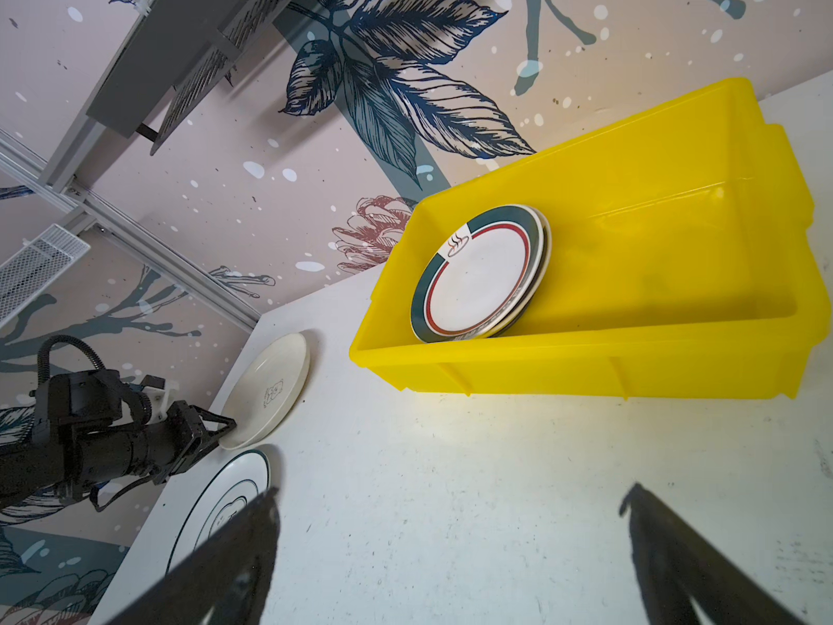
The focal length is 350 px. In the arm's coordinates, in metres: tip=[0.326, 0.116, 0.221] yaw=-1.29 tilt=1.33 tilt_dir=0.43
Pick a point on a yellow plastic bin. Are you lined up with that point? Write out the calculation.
Yellow plastic bin: pixel (633, 373)
Going straight down, the gripper lands at: (629, 615)
Error right in the picture: about 0.057 m
Error up in the picture: about 0.117 m
Picture right, in the arm's axes = (cos(yaw), sin(yaw)) = (cos(-1.29), sin(-1.29)) = (0.277, -0.961)
Picture up, in the arm's axes = (-sin(yaw), cos(yaw)) = (0.961, 0.277)
Move = error right * picture right + error up * picture up = 0.057 * (0.277, -0.961) + 0.117 * (0.961, 0.277) = (0.128, -0.022) m
Goal = tip + move = (0.326, 0.116) + (0.128, -0.022) = (0.454, 0.094) m
Distance to move = sqrt(0.128^2 + (-0.022)^2) = 0.130 m
Lined up (within 0.02 m)? 0.130 >= 0.02, so no
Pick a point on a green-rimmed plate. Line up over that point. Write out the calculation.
Green-rimmed plate: pixel (476, 276)
Going straight down, the gripper lands at: (629, 615)
Error right in the picture: about -0.055 m
Error up in the picture: about 0.281 m
Picture right, in the arm's axes = (cos(yaw), sin(yaw)) = (cos(-1.29), sin(-1.29)) = (0.277, -0.961)
Picture up, in the arm's axes = (-sin(yaw), cos(yaw)) = (0.961, 0.277)
Move = error right * picture right + error up * picture up = -0.055 * (0.277, -0.961) + 0.281 * (0.961, 0.277) = (0.255, 0.131) m
Goal = tip + move = (0.326, 0.116) + (0.255, 0.131) = (0.581, 0.247) m
Distance to move = sqrt(0.255^2 + 0.131^2) = 0.287 m
Lined up before moving (within 0.02 m)? 0.287 >= 0.02, so no
